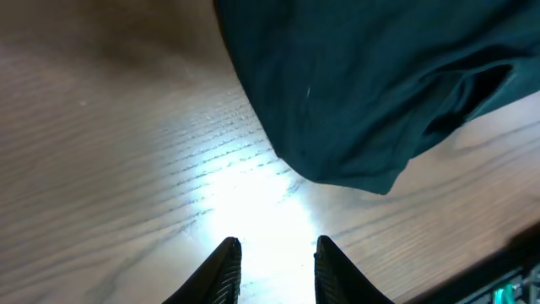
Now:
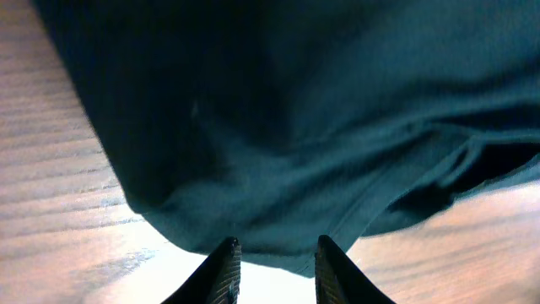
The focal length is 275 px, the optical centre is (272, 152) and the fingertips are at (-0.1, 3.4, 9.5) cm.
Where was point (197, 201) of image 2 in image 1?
[312, 151]
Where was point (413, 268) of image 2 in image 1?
[452, 184]
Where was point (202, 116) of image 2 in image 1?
[311, 97]
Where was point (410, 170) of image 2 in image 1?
[431, 104]
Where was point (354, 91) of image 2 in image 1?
[385, 67]
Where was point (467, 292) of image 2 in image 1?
[497, 199]
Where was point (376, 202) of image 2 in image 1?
[416, 130]
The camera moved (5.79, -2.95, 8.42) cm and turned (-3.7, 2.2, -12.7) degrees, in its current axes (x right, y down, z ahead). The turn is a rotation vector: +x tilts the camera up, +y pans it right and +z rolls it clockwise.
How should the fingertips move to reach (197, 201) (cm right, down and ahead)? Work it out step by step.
Same point in image 1: (312, 151)
Lens distortion: small
Corrected for the turn = (312, 151) rotated by (3.7, -2.2, 12.7) degrees = (303, 141)
Disparity in x = 303 − 197 = 106 px
Pixels from centre = 303 − 272 = 31 px
Depth = (focal length × move right − pixels from centre × move ahead) ÷ disparity = (275 × 5.79 − 31 × 8.42) ÷ 106 = (1592.25 − 261.02) ÷ 106 = 1331.23 ÷ 106 = 12.6 cm
Right of the camera = (x − centre x) × depth ÷ focal length = (197 − 272) × 12.6 ÷ 275 = -3.4 cm
Down from the camera = (y − centre y) × depth ÷ focal length = (201 − 152) × 12.6 ÷ 275 = 2.2 cm
From the fingertips = (right, down, depth) − fingertips = (-3.4, 2.2, 12.6) − (-0.1, 3.4, 9.5) = (-3.3, -1.2, 3.1) cm
Would the fingertips close on that exact spot? no
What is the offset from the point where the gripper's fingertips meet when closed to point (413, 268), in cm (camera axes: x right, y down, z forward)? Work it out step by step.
Same point in image 1: (452, 184)
Lens distortion: small
Corrected for the turn = (452, 184) rotated by (3.7, -2.2, 12.7) degrees = (427, 202)
Disparity in y = 202 − 268 = -66 px
Pixels from centre = 202 − 152 = 50 px
Depth = (focal length × move down − pixels from centre × move ahead) ÷ disparity = (275 × (-2.95) − 50 × 8.42) ÷ (-66) = (-811.25 − 421) ÷ (-66) = -1232.25 ÷ (-66) = 18.7 cm
Right of the camera ≈ 9.8 cm
Down from the camera ≈ 8.0 cm
From the fingertips = (right, down, depth) − fingertips = (9.8, 8.0, 18.7) − (-0.1, 3.4, 9.5) = (9.9, 4.6, 9.2) cm
Would the fingertips close on that exact spot? no
